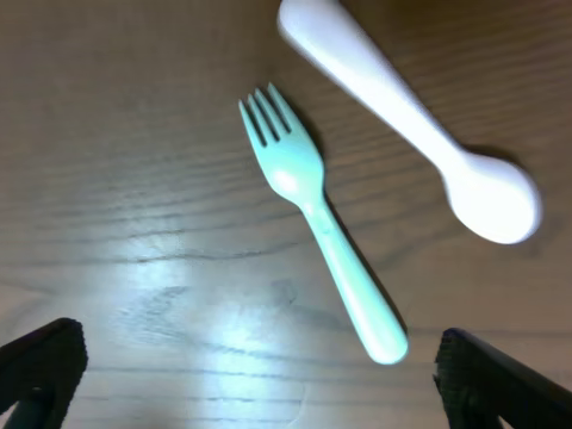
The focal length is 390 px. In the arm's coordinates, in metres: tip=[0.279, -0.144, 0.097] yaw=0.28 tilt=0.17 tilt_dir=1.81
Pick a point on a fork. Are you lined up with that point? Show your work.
Fork: at (288, 156)
Going straight down, the gripper lands at: (257, 229)
Gap right in the image: about 0.014 m
Gap up in the image: about 0.039 m
Image right, in the arm's axes = (cos(yaw), sin(yaw)) = (cos(0.28), sin(0.28)) = (0.961, 0.276)
Image up, in the arm's axes = (-sin(yaw), cos(yaw)) = (-0.276, 0.961)
Move = gap right * image right + gap up * image up = 0.014 * (0.961, 0.276) + 0.039 * (-0.276, 0.961) = (0.003, 0.041) m
Target = tip + move = (0.279, -0.144) + (0.003, 0.041) = (0.282, -0.103) m
Distance to move = sqrt(0.003^2 + 0.041^2) = 0.041 m
Lined up (within 0.02 m)? 0.041 >= 0.02, so no
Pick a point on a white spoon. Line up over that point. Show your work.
White spoon: at (492, 194)
Going straight down, the gripper lands at: (257, 229)
Gap right in the image: about 0.112 m
Gap up in the image: about 0.021 m
Image right, in the arm's axes = (cos(yaw), sin(yaw)) = (cos(0.28), sin(0.28)) = (0.961, 0.276)
Image up, in the arm's axes = (-sin(yaw), cos(yaw)) = (-0.276, 0.961)
Move = gap right * image right + gap up * image up = 0.112 * (0.961, 0.276) + 0.021 * (-0.276, 0.961) = (0.102, 0.051) m
Target = tip + move = (0.279, -0.144) + (0.102, 0.051) = (0.381, -0.093) m
Distance to move = sqrt(0.102^2 + 0.051^2) = 0.114 m
Lined up already (within 0.02 m)? 0.114 >= 0.02, so no
